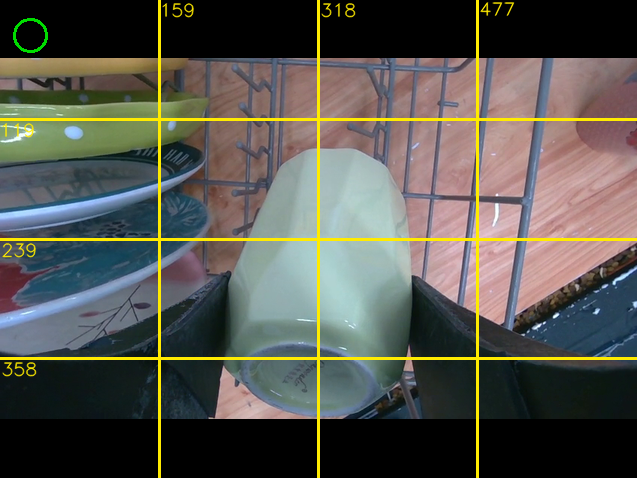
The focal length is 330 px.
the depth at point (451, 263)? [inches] 13.5 in
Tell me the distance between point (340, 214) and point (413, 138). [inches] 9.4 in
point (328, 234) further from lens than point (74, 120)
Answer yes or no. no
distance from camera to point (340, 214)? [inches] 4.8 in
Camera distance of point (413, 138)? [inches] 12.8 in
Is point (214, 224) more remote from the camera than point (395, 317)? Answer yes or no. yes
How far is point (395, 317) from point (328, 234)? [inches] 1.4 in
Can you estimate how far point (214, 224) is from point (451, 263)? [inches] 10.0 in
